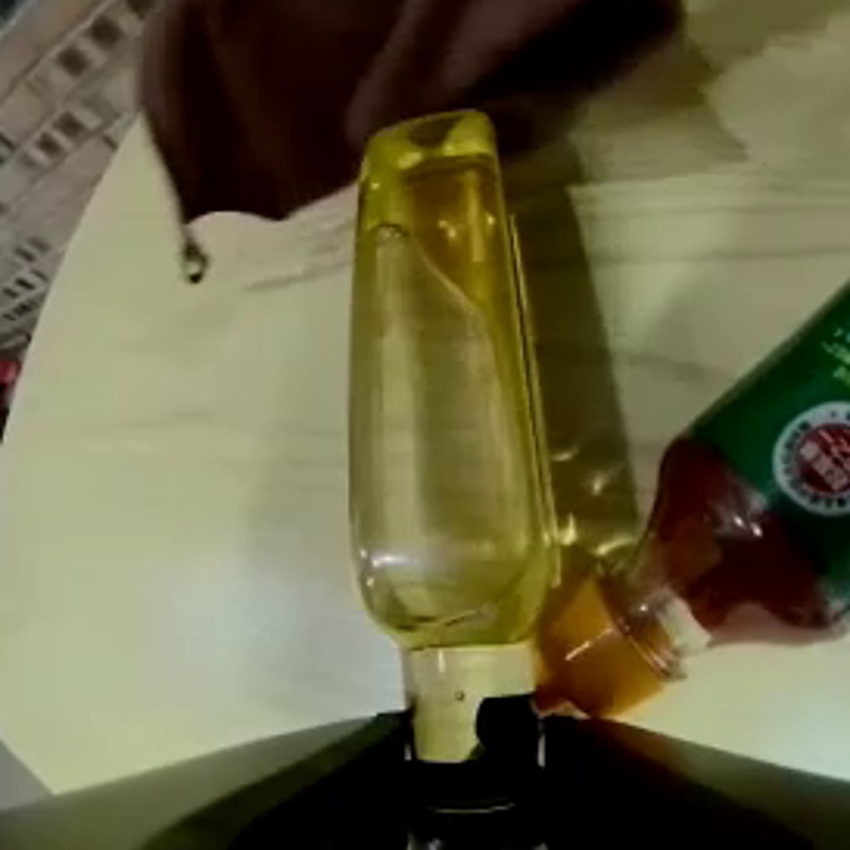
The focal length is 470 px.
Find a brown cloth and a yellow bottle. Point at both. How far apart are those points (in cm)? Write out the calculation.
Brown cloth: pixel (238, 110), depth ≈ 9.7 cm
Yellow bottle: pixel (446, 474), depth ≈ 9.5 cm
Gap in the image plane ≈ 11.5 cm
Depth gap = 9.7 − 9.5 = 0.2 cm
Total distance = √(gap in the image plane² + depth gap²) = √(11.5² + 0.2²) = 11.5 cm
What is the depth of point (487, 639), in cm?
9.4
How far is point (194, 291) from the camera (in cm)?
21.8
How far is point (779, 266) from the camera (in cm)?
12.8
